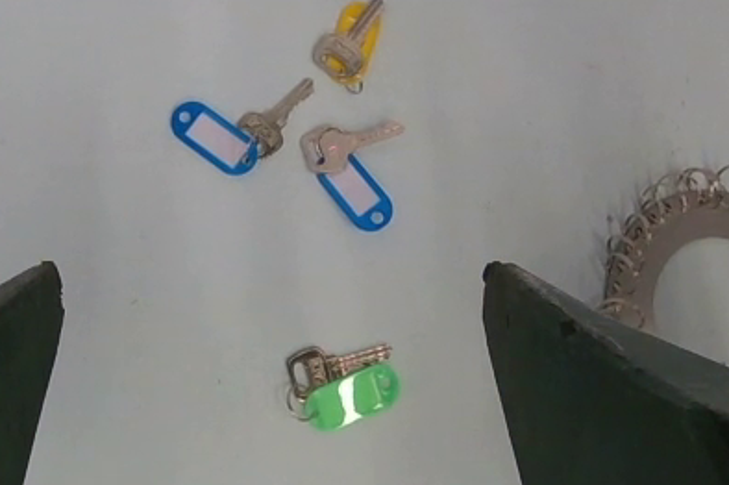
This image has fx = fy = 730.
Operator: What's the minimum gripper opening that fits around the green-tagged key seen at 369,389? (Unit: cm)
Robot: 2.2 cm.
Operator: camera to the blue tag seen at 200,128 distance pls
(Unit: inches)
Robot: 14.4 in.
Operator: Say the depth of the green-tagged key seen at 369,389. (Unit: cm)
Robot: 35.1 cm.
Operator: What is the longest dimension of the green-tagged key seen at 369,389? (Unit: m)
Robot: 0.048 m.
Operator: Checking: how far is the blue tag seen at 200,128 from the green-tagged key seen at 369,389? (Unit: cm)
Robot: 15.3 cm.
